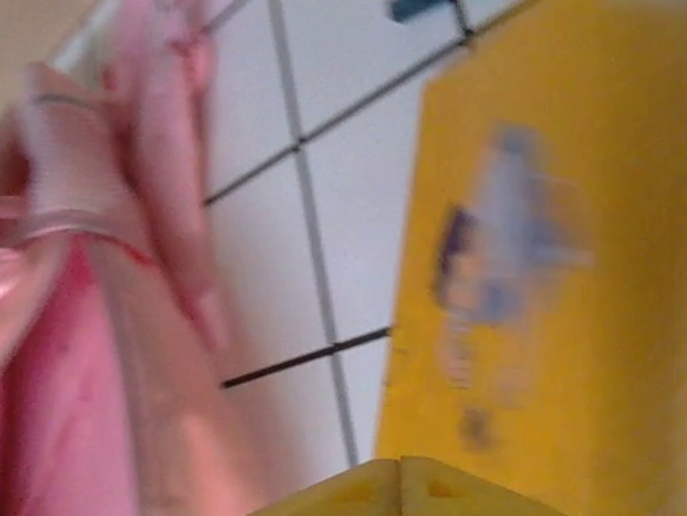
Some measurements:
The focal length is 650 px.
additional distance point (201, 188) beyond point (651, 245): 19 cm
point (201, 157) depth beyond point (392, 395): 13 cm
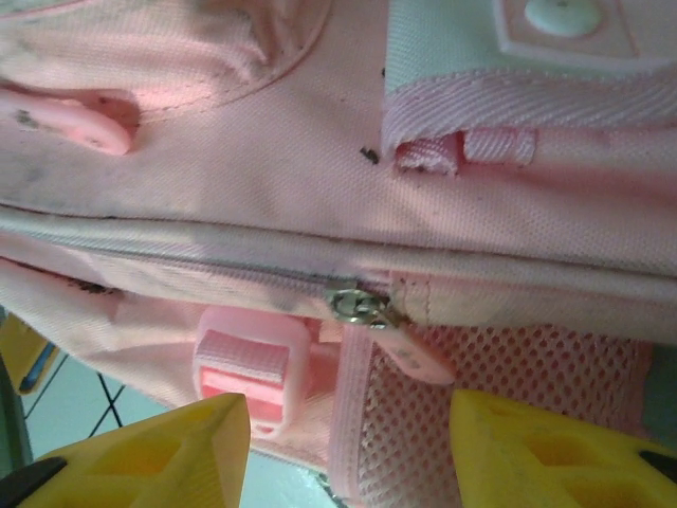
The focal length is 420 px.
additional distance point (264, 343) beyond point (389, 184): 3 cm
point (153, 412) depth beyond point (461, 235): 21 cm
